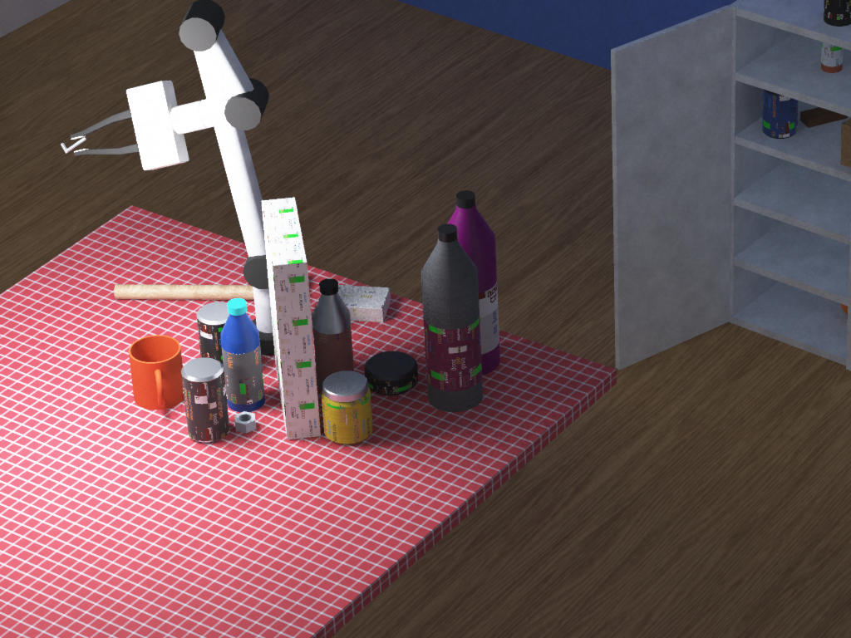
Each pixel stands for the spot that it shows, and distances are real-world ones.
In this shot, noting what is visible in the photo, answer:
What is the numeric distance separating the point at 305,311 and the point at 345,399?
159mm

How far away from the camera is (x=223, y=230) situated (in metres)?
7.10

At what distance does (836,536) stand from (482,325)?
1432mm

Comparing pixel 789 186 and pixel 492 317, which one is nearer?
pixel 492 317

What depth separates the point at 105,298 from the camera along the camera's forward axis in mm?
5130

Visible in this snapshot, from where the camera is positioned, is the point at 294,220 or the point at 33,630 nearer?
the point at 33,630

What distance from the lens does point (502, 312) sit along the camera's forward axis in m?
6.75

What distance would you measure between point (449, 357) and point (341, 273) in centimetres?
219.4

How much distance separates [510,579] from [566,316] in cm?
95.8

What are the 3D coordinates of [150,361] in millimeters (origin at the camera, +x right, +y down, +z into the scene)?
(-441, 69, 4882)

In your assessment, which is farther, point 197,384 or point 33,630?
point 197,384

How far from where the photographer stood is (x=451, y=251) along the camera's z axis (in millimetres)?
4666

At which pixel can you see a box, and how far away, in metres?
(291,317), 4.632 metres

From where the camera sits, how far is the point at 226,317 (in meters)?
4.83

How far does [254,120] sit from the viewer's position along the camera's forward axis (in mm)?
4719

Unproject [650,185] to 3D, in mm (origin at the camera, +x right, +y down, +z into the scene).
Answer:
(469, -278, 6337)

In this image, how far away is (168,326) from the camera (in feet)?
16.55

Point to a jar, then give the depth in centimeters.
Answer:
(346, 407), 468.9 centimeters

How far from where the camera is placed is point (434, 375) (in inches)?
187.89
